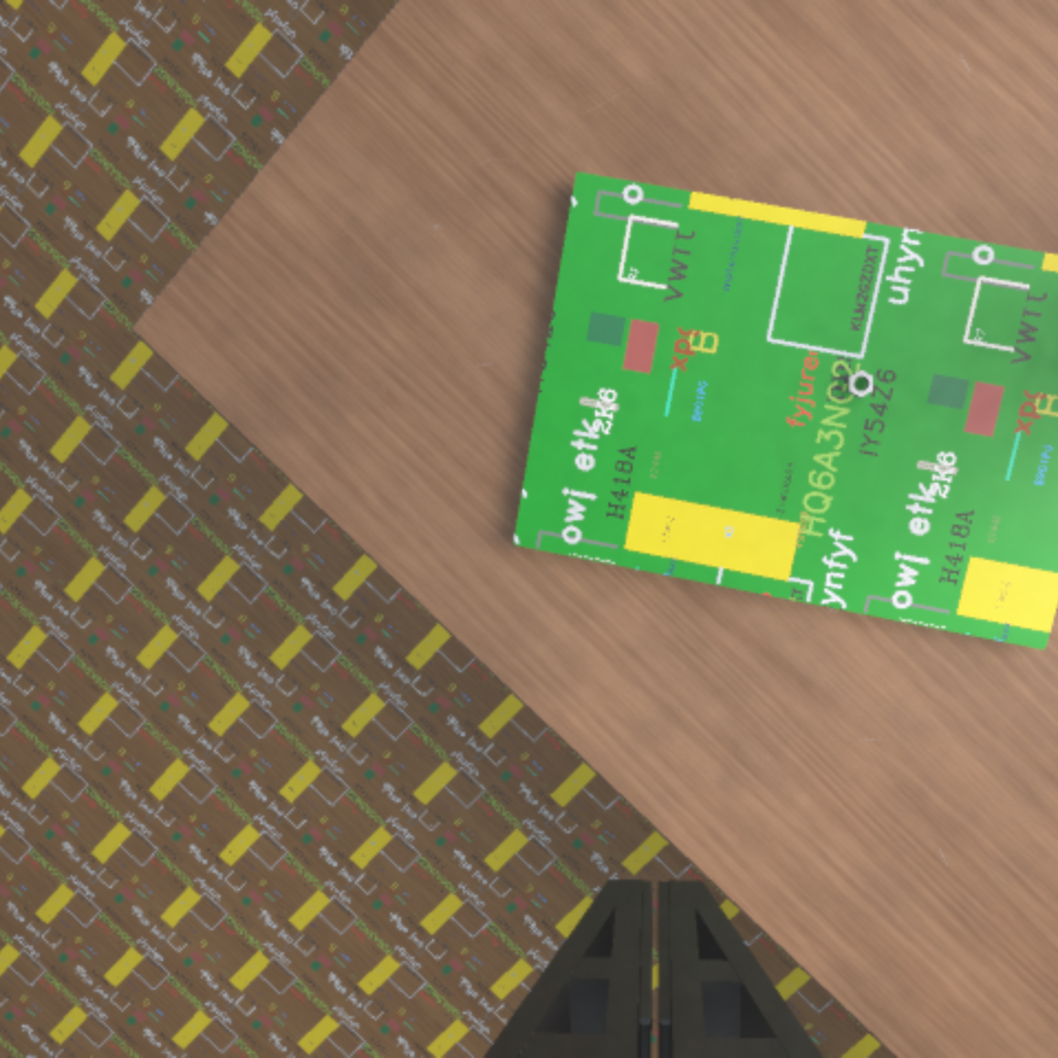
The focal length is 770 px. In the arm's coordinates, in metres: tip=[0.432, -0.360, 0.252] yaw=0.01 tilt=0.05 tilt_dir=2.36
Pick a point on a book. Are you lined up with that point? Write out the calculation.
Book: at (768, 433)
Spot straight below the gripper: (675, 584)
Offset right in the image ≈ 0.039 m
Offset up in the image ≈ 0.069 m
Image right, in the arm's axes = (cos(yaw), sin(yaw)) = (cos(0.01), sin(0.01)) = (1.000, 0.010)
Image up, in the arm's axes = (-sin(yaw), cos(yaw)) = (-0.010, 1.000)
Move = offset right × image right + offset up × image up = 0.039 × (1.000, 0.010) + 0.069 × (-0.010, 1.000) = (0.038, 0.069) m
Goal = tip + move = (0.432, -0.360) + (0.038, 0.069) = (0.470, -0.291) m
Distance to move = √(0.038² + 0.069²) = 0.079 m
Lined up (within 0.02 m)? 0.079 ≥ 0.02, so no
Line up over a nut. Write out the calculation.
Nut: at (865, 391)
Spot straight below the gripper: (675, 584)
Offset right in the image ≈ 0.078 m
Offset up in the image ≈ 0.086 m
Image right, in the arm's axes = (cos(yaw), sin(yaw)) = (cos(0.01), sin(0.01)) = (1.000, 0.010)
Image up, in the arm's axes = (-sin(yaw), cos(yaw)) = (-0.010, 1.000)
Move = offset right × image right + offset up × image up = 0.078 × (1.000, 0.010) + 0.086 × (-0.010, 1.000) = (0.077, 0.087) m
Goal = tip + move = (0.432, -0.360) + (0.077, 0.087) = (0.509, -0.273) m
Distance to move = √(0.077² + 0.087²) = 0.116 m
Already lined up (within 0.02 m)? 0.116 ≥ 0.02, so no
